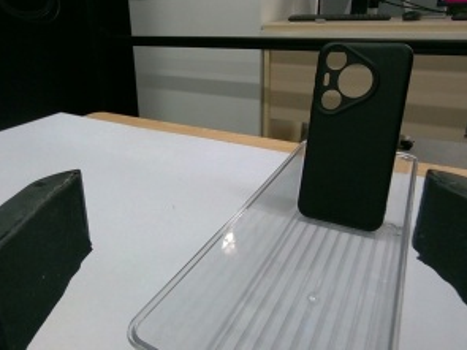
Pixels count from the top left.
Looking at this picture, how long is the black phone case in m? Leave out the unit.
0.163

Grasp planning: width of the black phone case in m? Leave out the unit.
0.076

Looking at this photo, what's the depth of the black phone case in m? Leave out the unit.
0.301

